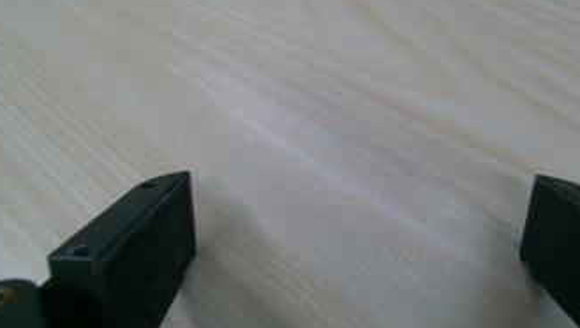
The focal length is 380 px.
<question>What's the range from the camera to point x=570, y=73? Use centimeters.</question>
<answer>Approximately 12.1 centimeters.</answer>
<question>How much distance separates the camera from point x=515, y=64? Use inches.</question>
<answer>Approximately 4.9 inches.</answer>
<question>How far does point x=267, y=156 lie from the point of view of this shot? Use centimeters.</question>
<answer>Approximately 11.4 centimeters.</answer>
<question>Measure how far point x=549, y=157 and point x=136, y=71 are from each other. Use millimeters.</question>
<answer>Approximately 134 millimeters.</answer>
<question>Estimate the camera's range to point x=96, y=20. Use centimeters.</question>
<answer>Approximately 14.7 centimeters.</answer>
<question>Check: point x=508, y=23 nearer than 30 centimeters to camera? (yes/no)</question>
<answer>Yes.</answer>
